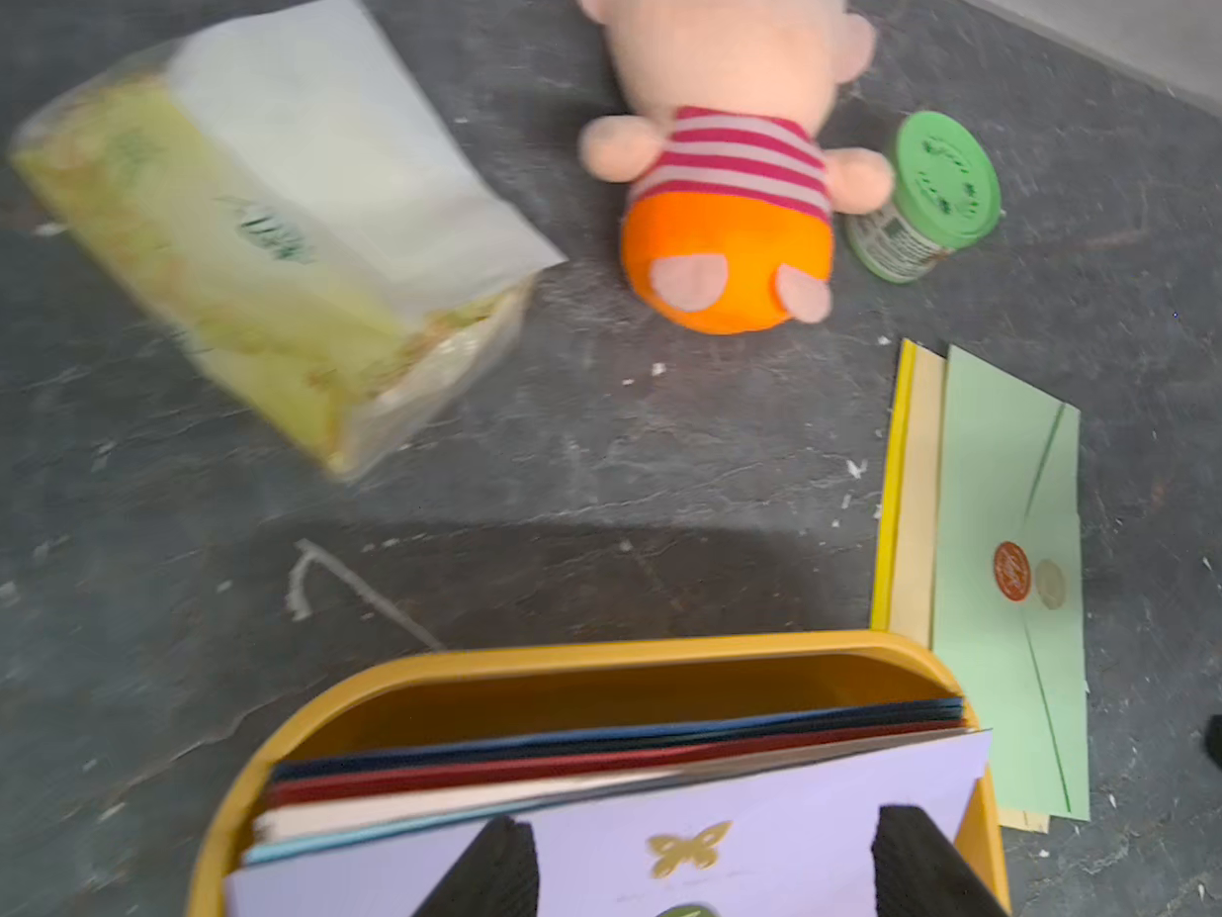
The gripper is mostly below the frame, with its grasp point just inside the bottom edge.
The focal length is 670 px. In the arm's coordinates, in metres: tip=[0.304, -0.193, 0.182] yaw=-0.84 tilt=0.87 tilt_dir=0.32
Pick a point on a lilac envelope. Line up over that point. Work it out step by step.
Lilac envelope: pixel (766, 900)
Going straight down, the gripper lands at: (559, 788)
Error right in the picture ≈ 0.075 m
Error up in the picture ≈ -0.038 m
Picture right, in the arm's axes = (cos(yaw), sin(yaw)) = (cos(-0.84), sin(-0.84)) = (0.667, -0.745)
Picture up, in the arm's axes = (-sin(yaw), cos(yaw)) = (0.745, 0.667)
Move = error right × picture right + error up × picture up = 0.075 × (0.667, -0.745) + (-0.038) × (0.745, 0.667) = (0.022, -0.081) m
Goal = tip + move = (0.304, -0.193) + (0.022, -0.081) = (0.326, -0.274) m
Length of the move = √(0.022² + (-0.081)²) = 0.084 m
Lined up to begin with (within 0.02 m)? 0.084 ≥ 0.02, so no
